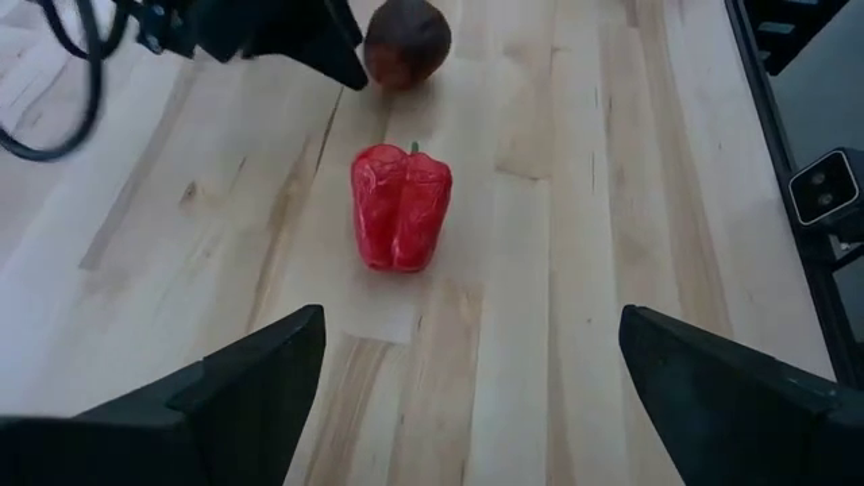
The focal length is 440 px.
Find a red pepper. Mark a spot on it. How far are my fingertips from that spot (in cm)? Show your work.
Where the fingertips would meet: pixel (476, 324), depth ≈ 11.0 cm
Red pepper: pixel (400, 181), depth ≈ 25.7 cm
Forward = object depth - fingertip depth = 25.7 - 11.0 = 14.7 cm
Right of the fingertips ≈ -3.1 cm
Down from the fingertips ≈ -5.8 cm
Straight-line distance = sqrt(forward^2 + right^2 + down^2) = sqrt(14.7^2 + (-3.1)^2 + (-5.8)^2) = 16.1 cm
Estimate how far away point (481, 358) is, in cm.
27.1
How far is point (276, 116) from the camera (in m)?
0.35
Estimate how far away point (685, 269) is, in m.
0.31
